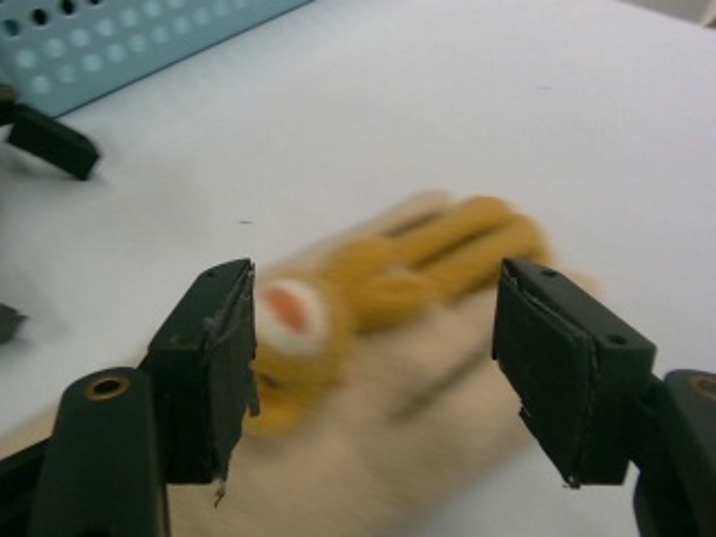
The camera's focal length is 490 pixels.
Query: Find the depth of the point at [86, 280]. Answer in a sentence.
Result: The camera sees the point at [86, 280] at a depth of 206 mm.
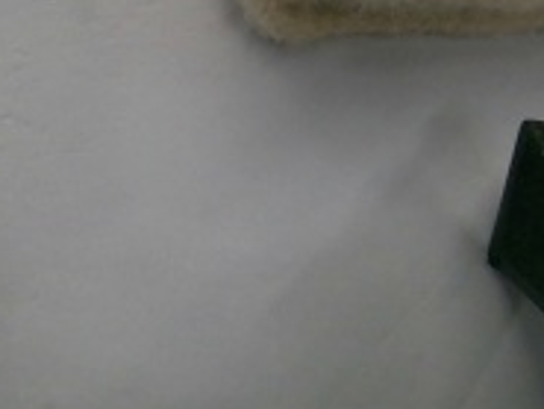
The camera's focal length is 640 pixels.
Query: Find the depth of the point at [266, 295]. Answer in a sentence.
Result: The camera sees the point at [266, 295] at a depth of 97 mm.
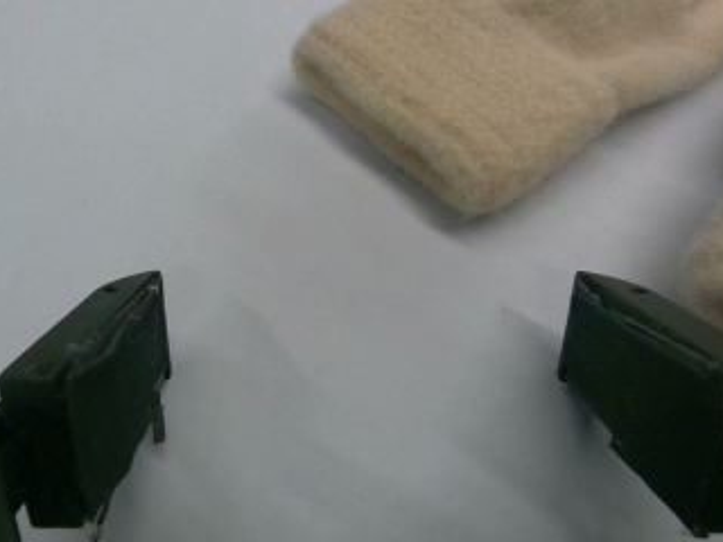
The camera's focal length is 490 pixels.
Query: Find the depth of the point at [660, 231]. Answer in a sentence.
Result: The camera sees the point at [660, 231] at a depth of 127 mm.
